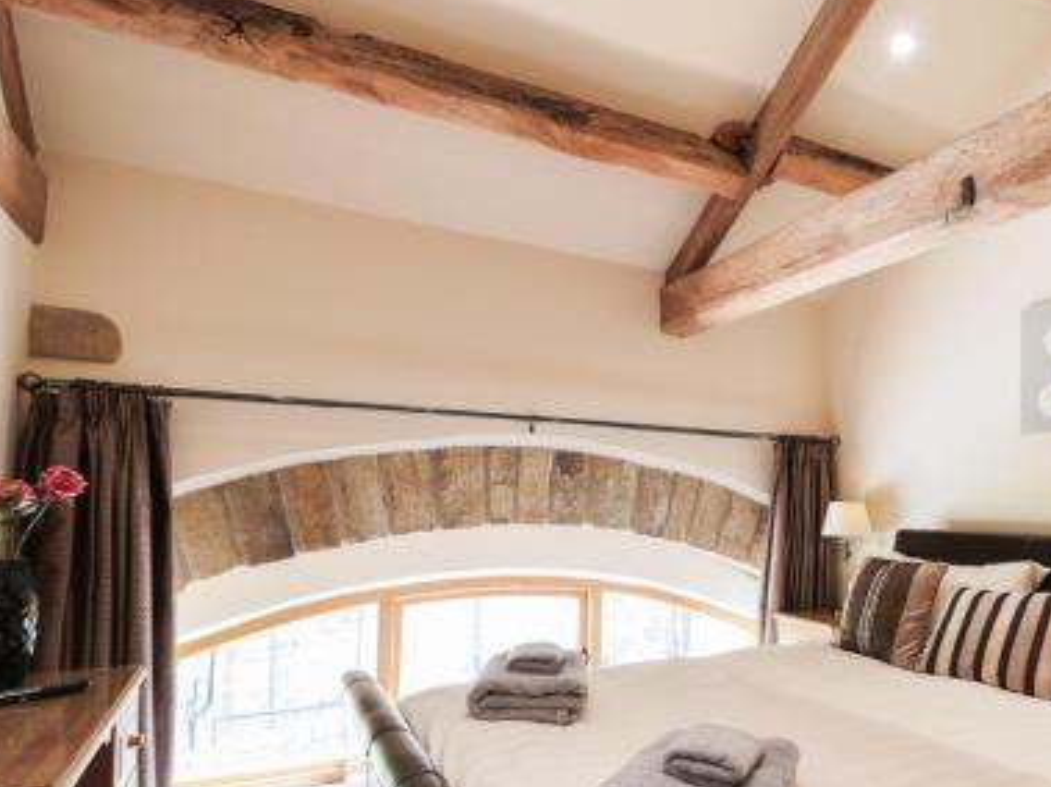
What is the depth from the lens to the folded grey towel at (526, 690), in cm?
198.2
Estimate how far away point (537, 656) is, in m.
2.123
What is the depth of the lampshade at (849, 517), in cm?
373.8
